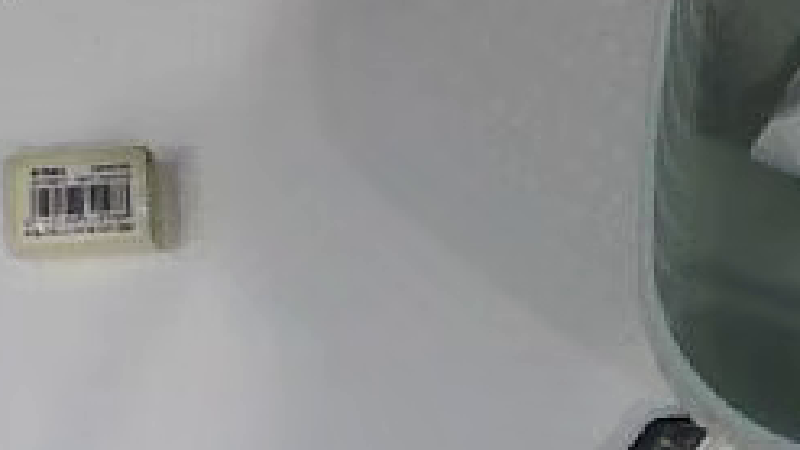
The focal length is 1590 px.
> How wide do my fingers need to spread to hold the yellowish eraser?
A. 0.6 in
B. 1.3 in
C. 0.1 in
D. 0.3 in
B
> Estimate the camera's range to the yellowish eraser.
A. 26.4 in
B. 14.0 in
B
